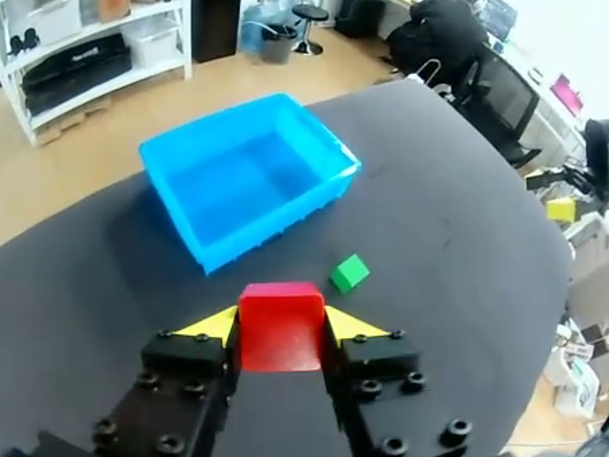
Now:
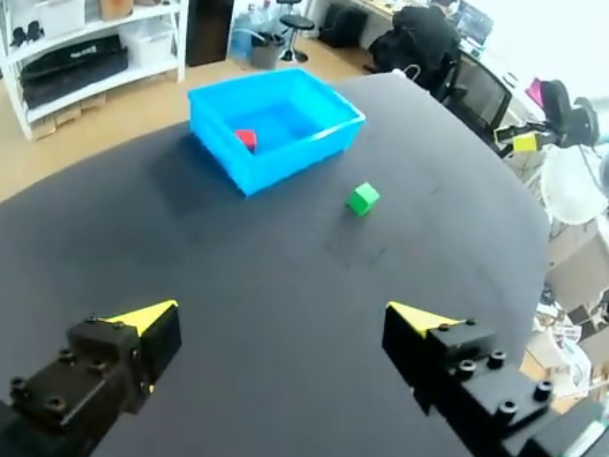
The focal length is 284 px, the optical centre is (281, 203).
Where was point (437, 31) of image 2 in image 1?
[460, 26]
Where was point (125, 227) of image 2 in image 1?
[85, 305]
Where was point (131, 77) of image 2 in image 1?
[135, 78]
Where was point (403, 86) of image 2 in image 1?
[419, 97]
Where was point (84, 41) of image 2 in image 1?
[85, 42]
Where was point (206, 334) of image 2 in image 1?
hidden
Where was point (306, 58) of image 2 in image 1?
[321, 50]
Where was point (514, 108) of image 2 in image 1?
[540, 110]
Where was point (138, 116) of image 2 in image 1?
[142, 119]
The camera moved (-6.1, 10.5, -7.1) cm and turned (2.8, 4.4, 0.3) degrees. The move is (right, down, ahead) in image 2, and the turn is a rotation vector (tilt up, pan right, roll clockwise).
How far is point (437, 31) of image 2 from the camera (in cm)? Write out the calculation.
Same point in image 1: (460, 26)
Lens distortion: too large to triangulate
Depth by eye: about 136.0 cm
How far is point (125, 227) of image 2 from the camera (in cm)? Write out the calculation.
Same point in image 1: (85, 305)
Lens distortion: too large to triangulate
Depth by eye: about 30.6 cm
